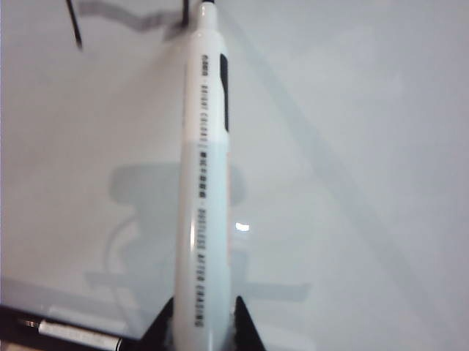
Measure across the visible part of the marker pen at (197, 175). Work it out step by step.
Physical size ≈ 1.4 cm
Edges: (180, 175), (229, 175)
Size in pixels = 229 - 180 = 49 px
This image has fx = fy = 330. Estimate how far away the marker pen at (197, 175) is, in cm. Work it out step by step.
Depth = focal length · physical size / size in pixels = 330 · 1.4 / 49 = 9.4 cm
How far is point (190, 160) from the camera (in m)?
0.095
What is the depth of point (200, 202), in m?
0.090
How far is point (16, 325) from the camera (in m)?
0.419
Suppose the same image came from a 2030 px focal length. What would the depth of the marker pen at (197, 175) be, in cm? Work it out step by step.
Depth = focal length · physical size / size in pixels = 2030 · 1.4 / 49 = 58.0 cm
